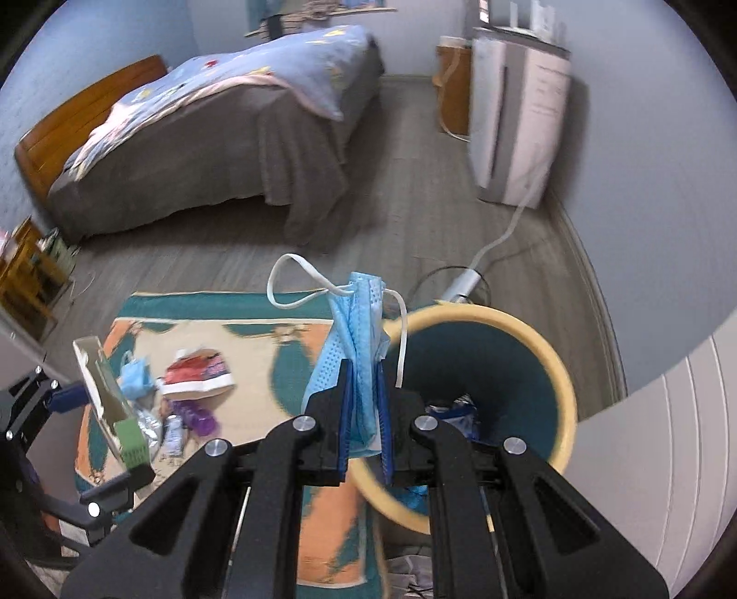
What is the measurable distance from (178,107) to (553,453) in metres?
1.124

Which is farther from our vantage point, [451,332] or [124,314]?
[124,314]

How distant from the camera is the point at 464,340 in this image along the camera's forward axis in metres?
0.350

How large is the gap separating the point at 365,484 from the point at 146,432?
32.0 cm

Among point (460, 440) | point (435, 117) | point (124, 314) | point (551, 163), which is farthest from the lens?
point (435, 117)

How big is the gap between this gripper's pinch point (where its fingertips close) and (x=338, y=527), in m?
0.217

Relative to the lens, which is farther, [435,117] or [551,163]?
[435,117]

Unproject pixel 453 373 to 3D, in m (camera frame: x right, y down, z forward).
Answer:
(0.139, 0.113, 0.421)

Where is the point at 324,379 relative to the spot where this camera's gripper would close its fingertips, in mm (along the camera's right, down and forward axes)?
(-20, 0, 0)

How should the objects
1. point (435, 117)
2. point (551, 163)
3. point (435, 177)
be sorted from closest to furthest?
point (551, 163) → point (435, 177) → point (435, 117)

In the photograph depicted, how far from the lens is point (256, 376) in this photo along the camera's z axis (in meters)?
0.336

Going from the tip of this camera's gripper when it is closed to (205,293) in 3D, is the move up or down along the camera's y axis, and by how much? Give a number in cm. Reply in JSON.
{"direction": "up", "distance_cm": 5.0}

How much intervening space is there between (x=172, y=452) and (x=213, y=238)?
813mm

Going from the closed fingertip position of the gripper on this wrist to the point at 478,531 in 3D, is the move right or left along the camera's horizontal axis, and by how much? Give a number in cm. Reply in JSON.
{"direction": "right", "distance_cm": 2.2}

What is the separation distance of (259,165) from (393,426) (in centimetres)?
76.5

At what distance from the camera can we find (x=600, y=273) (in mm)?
538

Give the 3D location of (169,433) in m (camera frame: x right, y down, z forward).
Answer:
(-0.266, 0.179, 0.287)

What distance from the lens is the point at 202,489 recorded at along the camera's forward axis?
0.048m

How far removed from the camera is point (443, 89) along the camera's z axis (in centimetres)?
107.3

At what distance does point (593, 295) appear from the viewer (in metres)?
0.558

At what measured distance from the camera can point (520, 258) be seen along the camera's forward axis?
0.720 meters

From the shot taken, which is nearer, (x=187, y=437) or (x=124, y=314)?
(x=187, y=437)

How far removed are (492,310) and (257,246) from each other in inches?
29.41

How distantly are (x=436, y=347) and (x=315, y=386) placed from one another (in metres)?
0.257

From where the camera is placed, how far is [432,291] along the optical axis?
68.2cm

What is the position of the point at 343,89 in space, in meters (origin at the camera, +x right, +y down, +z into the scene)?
(-0.076, -0.754, 0.799)

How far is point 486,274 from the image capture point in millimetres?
697
